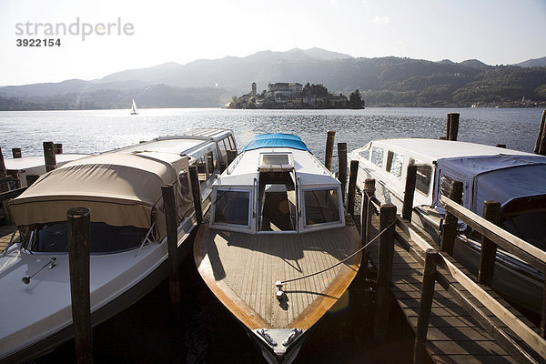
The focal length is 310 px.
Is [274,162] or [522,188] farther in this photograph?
[274,162]

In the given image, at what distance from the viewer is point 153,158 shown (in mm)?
8930

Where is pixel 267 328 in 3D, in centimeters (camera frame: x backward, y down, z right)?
(-494, 233, -8)

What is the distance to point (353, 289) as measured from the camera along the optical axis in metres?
8.05

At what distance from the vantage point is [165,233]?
7617mm

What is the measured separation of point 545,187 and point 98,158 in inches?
422

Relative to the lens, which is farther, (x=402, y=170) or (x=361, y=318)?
(x=402, y=170)

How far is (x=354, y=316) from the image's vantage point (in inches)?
297

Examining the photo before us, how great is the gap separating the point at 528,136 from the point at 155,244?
5167 cm

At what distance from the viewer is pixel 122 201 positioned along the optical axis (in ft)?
21.5

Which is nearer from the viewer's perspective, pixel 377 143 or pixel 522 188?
pixel 522 188

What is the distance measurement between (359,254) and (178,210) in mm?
5286

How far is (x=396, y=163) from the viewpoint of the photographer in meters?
12.6

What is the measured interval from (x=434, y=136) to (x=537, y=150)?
31.7m

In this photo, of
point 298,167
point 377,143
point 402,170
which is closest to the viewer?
point 298,167

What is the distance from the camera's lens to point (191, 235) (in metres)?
9.31

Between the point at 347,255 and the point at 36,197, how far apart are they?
6711 mm

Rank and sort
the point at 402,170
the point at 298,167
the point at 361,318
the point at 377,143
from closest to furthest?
the point at 361,318 < the point at 298,167 < the point at 402,170 < the point at 377,143

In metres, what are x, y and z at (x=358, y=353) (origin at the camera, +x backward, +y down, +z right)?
(-6.49, 3.57, 1.79)

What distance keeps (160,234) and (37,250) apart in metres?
2.45

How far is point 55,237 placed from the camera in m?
6.71

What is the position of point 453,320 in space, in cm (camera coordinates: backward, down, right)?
(-559, 249, 324)

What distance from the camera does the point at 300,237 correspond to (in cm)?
777
